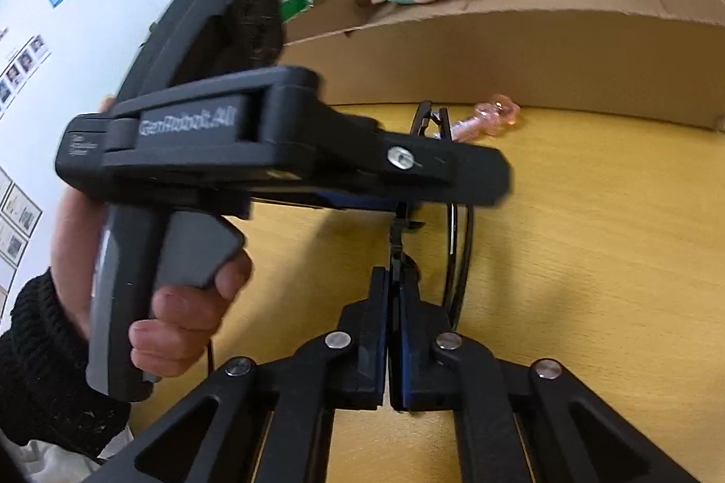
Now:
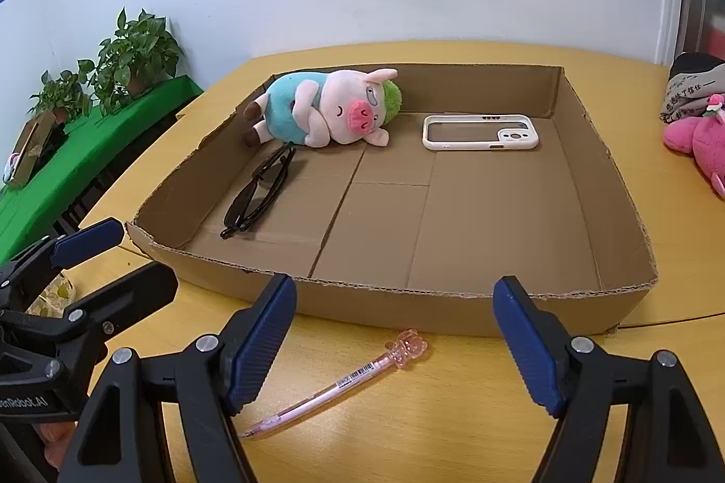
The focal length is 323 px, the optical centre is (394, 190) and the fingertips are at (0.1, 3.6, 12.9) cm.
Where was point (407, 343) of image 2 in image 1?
[499, 104]
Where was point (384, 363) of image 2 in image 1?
[474, 123]
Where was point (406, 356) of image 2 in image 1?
[497, 117]
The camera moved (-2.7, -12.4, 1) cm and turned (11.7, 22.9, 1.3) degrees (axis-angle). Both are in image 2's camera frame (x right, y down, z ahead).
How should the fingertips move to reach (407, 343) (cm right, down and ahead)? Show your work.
Match in image 1: (499, 104)
Lens distortion: too large to triangulate
Depth by eye: about 21.3 cm
Right of the camera: about 1.0 cm
Down from the camera: about 11.0 cm
Offset = (right, down, depth) - fingertips = (1.0, 11.0, 21.3) - (0.1, 3.6, 12.9) = (0.9, 7.4, 8.4) cm
Between the fingers? no
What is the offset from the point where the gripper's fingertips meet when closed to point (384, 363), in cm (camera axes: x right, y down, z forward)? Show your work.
Match in image 1: (474, 123)
Lens distortion: too large to triangulate
Depth by eye: about 20.7 cm
Right of the camera: about -0.7 cm
Down from the camera: about 12.4 cm
Offset = (right, down, depth) - fingertips = (-0.7, 12.4, 20.7) - (0.1, 3.6, 12.9) = (-0.8, 8.8, 7.8) cm
Between the fingers? no
